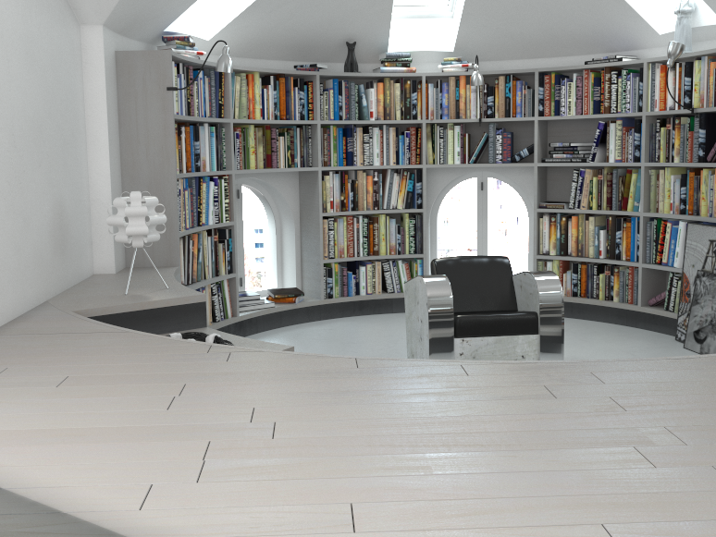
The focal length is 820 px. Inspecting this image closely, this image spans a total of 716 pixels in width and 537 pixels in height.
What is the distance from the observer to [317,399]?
2385 millimetres

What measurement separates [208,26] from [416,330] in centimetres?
281

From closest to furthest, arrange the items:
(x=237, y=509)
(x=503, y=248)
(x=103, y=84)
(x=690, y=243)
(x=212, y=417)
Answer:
(x=237, y=509) < (x=212, y=417) < (x=103, y=84) < (x=690, y=243) < (x=503, y=248)

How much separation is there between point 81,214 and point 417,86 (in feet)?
10.8

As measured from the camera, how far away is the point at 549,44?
6.83 meters

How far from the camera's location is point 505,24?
670cm

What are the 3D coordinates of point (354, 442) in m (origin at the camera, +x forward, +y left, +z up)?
(2.04, 0.01, -0.43)

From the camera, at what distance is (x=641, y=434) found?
2063mm

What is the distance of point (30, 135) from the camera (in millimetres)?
3876

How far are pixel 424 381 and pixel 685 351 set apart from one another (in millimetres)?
3734

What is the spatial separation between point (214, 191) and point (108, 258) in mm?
1178

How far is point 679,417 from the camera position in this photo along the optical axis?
2192 millimetres

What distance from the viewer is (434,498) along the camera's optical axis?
1.70 metres

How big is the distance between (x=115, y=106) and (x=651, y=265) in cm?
405

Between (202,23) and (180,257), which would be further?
(202,23)

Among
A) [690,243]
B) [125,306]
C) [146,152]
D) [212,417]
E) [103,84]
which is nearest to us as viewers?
[212,417]

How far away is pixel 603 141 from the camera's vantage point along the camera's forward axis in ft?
21.6

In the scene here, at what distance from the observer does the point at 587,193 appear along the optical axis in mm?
6645

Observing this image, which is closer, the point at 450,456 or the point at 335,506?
the point at 335,506

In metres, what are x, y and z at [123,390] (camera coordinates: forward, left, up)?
(2.50, 0.72, -0.37)

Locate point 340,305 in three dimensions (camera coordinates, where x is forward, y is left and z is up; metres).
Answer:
(6.96, 0.15, -0.31)

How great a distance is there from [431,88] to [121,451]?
213 inches

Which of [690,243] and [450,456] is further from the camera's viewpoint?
[690,243]
